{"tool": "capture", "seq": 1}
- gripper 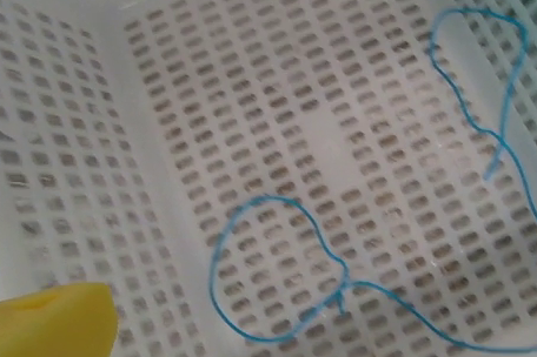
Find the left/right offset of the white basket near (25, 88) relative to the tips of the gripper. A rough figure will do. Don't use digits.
Left by one hundred forty-one millimetres.
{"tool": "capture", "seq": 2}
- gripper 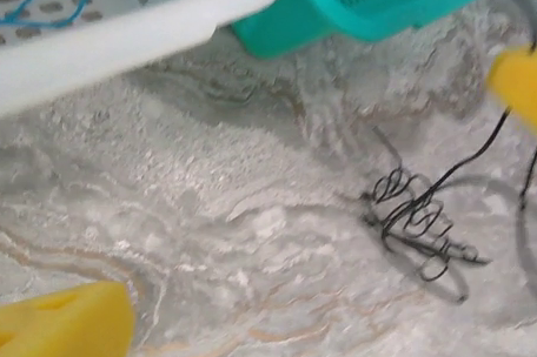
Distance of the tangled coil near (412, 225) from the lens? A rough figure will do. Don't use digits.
Three hundred forty-four millimetres.
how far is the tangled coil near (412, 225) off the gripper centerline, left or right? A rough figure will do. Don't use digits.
Right by fifty-three millimetres.
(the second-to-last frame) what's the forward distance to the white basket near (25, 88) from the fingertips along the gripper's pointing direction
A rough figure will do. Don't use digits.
One hundred twenty-two millimetres.
